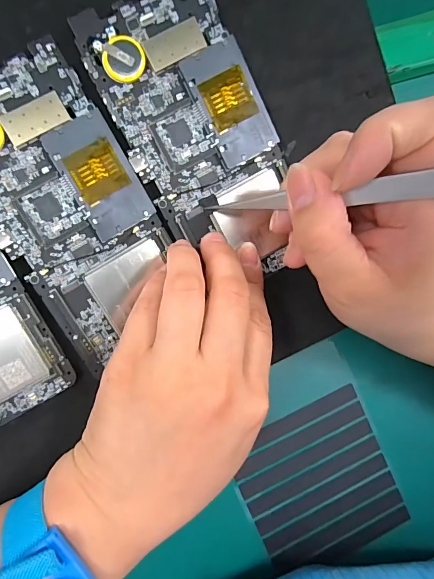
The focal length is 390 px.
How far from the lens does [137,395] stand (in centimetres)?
15.4

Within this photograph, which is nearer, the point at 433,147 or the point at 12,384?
the point at 433,147

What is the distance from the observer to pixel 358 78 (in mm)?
227

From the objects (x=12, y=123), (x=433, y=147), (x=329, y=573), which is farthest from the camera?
(x=329, y=573)

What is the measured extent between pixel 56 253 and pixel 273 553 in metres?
0.215

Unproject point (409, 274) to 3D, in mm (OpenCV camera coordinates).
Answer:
(76, -6, 160)

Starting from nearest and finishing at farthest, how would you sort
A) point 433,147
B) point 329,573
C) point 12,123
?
point 433,147
point 12,123
point 329,573

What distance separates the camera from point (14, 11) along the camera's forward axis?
184 mm

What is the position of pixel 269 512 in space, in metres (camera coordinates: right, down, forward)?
(0.032, 0.137, 0.235)

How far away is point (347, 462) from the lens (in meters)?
0.246

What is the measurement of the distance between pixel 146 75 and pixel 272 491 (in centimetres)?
24.4

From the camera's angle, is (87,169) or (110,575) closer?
(110,575)

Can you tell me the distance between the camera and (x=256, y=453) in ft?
0.781

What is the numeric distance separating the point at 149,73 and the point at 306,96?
87 millimetres

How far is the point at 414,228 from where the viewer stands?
5.95 inches

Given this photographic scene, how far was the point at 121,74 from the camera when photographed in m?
0.190

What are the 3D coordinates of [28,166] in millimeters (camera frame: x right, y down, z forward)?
(-92, -59, 183)

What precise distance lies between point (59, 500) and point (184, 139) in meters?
0.179

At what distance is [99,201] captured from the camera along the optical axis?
0.192 metres

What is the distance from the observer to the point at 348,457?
0.809ft

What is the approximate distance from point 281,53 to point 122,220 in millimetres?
125

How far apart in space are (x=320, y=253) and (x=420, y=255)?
3.6 centimetres

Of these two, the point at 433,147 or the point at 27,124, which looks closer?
the point at 433,147
